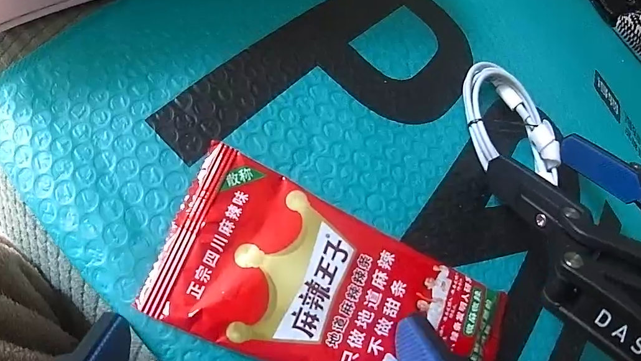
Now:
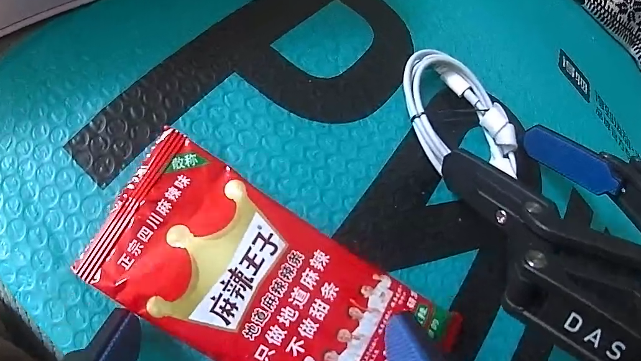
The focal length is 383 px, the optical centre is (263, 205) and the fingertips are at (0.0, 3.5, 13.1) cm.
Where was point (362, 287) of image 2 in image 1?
[425, 280]
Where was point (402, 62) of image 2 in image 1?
[463, 71]
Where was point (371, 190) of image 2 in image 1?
[439, 190]
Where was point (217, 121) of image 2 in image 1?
[303, 111]
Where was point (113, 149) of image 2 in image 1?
[200, 128]
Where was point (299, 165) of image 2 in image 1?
[378, 160]
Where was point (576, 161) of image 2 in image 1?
[608, 171]
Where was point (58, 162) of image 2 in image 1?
[139, 134]
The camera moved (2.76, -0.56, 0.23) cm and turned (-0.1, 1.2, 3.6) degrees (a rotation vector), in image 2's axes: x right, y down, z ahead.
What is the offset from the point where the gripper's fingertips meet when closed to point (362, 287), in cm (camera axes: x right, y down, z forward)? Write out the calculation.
In image 1: (425, 280)
Lens distortion: too large to triangulate
Estimated depth: about 13.0 cm
Right of the camera: about 3.5 cm
Down from the camera: about 2.9 cm
From the fingertips = (right, down, depth) - fingertips = (3.5, 2.9, 13.0) - (0.0, 3.5, 13.1) = (3.5, -0.6, -0.1) cm
If I closed now, would that point be between the fingertips? maybe
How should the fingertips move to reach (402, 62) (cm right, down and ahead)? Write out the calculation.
In image 1: (463, 71)
Lens distortion: too large to triangulate
Estimated depth: about 17.3 cm
Right of the camera: about 6.9 cm
Down from the camera: about -7.1 cm
From the fingertips = (right, down, depth) - fingertips = (6.9, -7.1, 17.3) - (0.0, 3.5, 13.1) = (6.9, -10.6, 4.2) cm
If I closed now, would that point be between the fingertips? no
